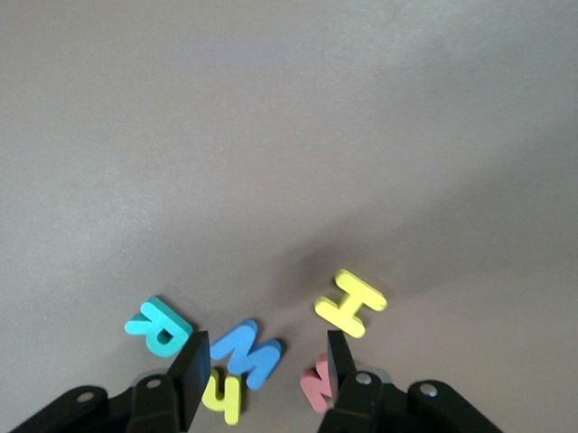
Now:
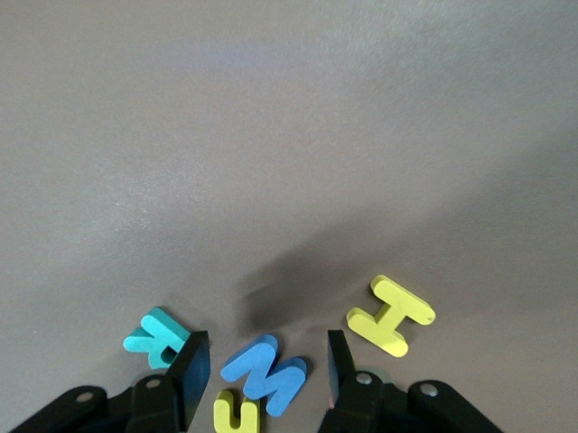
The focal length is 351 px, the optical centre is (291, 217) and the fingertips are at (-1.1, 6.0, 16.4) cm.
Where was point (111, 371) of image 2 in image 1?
[112, 352]
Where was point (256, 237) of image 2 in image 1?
[241, 237]
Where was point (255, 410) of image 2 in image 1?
[237, 385]
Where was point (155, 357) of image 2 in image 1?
[152, 339]
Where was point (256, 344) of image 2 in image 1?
[239, 327]
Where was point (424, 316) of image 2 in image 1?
[378, 303]
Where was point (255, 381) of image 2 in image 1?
[237, 358]
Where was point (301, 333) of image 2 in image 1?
[276, 317]
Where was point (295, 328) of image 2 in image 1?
[271, 313]
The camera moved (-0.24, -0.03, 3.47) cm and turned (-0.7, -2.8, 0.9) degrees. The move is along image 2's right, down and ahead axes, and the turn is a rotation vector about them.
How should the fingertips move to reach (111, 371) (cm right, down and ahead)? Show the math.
Same point in image 1: (112, 352)
Lens distortion: small
Corrected for the turn = (112, 352) rotated by (0.7, 2.8, -0.9) degrees = (136, 347)
Parallax in x = 136 - 111 = 25 px
Pixels from centre = 136 - 291 = -155 px
Depth = (focal length × move right - pixels from centre × move ahead) / parallax = (351 × (-0.24) - (-155) × 3.47) / 25 = (-84.24 - (-537.85)) / 25 = 453.61 / 25 = 18.1 cm
Right of the camera = (x - centre x) × depth / focal length = (111 - 291) × 18.1 / 351 = -9.3 cm
Down from the camera = (y - centre y) × depth / focal length = (371 - 217) × 18.1 / 351 = 7.9 cm
Offset = (right, down, depth) - fingertips = (-9.3, 7.9, 18.1) - (-1.1, 6.0, 16.4) = (-8.2, 1.9, 1.7) cm
Is that point where the fingertips would close? no
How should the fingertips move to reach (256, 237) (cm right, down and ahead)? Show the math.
Same point in image 1: (241, 237)
Lens distortion: small
Corrected for the turn = (241, 237) rotated by (0.7, 2.8, -0.9) degrees = (259, 233)
Parallax in y = 233 - 237 = -4 px, too small to triangulate
Depth by eye ≈ 16.7 cm
Right of the camera = (x - centre x) × depth / focal length = (256 - 291) × 16.7 / 351 = -1.7 cm
Down from the camera = (y - centre y) × depth / focal length = (237 - 217) × 16.7 / 351 = 1.0 cm
Offset = (right, down, depth) - fingertips = (-1.7, 1.0, 16.7) - (-1.1, 6.0, 16.4) = (-0.6, -5.0, 0.3) cm
Is that point where the fingertips would close? no
